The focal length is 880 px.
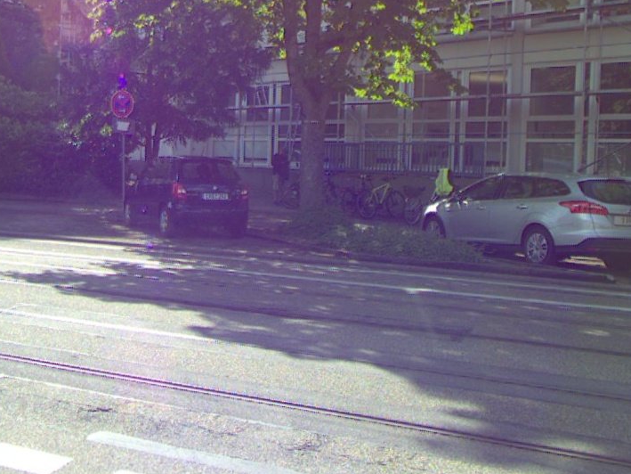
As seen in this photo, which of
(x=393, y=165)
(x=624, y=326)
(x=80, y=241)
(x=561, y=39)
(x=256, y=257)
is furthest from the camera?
(x=393, y=165)

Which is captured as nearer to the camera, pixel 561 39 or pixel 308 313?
pixel 308 313

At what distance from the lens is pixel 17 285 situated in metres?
8.07

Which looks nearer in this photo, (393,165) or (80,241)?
(80,241)

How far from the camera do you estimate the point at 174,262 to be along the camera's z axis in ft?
36.5

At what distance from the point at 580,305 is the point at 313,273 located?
2940 millimetres

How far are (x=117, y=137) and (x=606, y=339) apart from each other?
17.4 meters

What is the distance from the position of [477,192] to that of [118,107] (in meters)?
8.37

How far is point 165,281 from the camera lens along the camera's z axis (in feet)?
29.9

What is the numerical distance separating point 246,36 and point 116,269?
13.3 m

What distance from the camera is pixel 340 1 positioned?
15.9m

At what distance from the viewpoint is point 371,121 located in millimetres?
28928

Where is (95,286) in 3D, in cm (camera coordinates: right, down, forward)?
(-221, 50, 867)

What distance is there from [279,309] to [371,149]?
18.4m

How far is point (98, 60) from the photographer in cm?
2103

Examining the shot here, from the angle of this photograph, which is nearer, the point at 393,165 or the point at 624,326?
the point at 624,326

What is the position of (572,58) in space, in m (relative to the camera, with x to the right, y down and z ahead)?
(6.37, -4.41, 23.75)

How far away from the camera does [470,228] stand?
627 inches

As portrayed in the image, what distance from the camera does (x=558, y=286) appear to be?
36.5 ft

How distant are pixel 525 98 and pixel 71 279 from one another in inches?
727

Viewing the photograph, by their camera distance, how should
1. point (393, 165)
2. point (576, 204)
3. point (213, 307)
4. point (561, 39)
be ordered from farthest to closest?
point (393, 165)
point (561, 39)
point (576, 204)
point (213, 307)

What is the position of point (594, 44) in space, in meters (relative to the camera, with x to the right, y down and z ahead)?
(6.72, -4.62, 23.25)

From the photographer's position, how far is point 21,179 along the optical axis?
24306 millimetres
